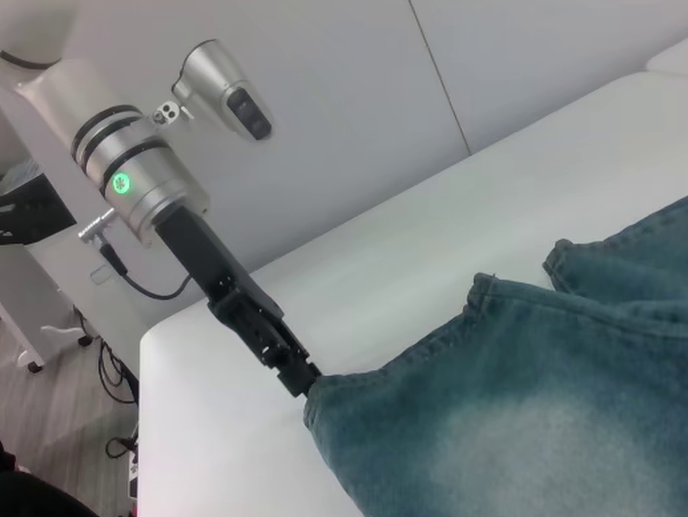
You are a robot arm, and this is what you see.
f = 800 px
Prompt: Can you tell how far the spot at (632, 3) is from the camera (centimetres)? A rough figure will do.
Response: About 85cm from the camera.

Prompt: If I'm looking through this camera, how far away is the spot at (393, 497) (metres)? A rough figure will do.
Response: The camera is 0.43m from the spot at (393, 497).

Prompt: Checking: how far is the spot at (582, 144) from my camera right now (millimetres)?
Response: The spot at (582, 144) sits about 743mm away.

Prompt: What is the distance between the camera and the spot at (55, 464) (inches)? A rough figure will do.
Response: Roughly 91in.

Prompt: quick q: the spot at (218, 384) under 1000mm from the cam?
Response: yes

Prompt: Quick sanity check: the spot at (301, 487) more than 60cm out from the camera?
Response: no

